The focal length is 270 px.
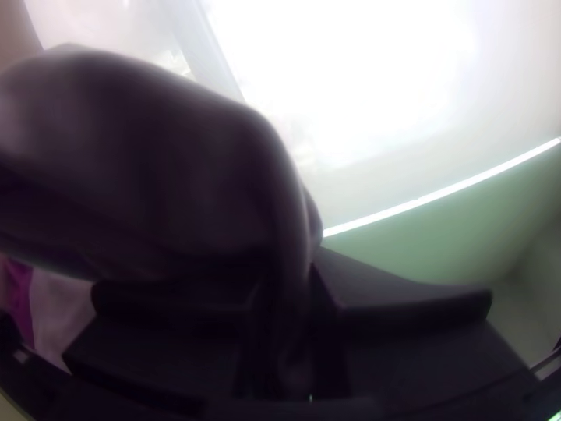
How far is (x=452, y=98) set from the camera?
455 mm

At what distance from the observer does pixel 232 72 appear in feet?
1.39

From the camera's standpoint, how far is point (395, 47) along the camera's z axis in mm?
385

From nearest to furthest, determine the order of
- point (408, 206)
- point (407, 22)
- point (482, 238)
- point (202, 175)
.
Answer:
point (202, 175) < point (407, 22) < point (408, 206) < point (482, 238)

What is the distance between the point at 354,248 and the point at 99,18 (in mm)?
825

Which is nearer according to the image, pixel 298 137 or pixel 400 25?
pixel 400 25

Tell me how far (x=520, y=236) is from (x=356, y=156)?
40.42 inches

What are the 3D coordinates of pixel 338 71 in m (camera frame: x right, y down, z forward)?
(0.103, -0.246, 0.423)

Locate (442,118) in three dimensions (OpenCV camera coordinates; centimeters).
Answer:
(35.9, -19.5, 49.0)

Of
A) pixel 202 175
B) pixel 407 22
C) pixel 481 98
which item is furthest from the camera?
pixel 481 98

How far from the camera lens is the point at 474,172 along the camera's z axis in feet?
1.98

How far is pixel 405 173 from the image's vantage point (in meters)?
0.59

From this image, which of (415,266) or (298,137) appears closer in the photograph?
(298,137)

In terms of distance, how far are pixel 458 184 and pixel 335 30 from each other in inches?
21.02

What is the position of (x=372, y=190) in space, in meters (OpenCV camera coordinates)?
(0.218, -0.045, 0.613)

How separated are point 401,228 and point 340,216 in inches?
7.68

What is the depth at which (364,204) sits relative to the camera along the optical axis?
0.64 m

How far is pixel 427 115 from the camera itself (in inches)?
19.05

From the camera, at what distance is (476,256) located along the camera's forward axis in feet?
2.87

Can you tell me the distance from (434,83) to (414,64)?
68 millimetres

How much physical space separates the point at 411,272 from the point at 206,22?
3.077 ft

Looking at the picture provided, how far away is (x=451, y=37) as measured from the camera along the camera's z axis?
0.36 m

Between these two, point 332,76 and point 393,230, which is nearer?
point 332,76
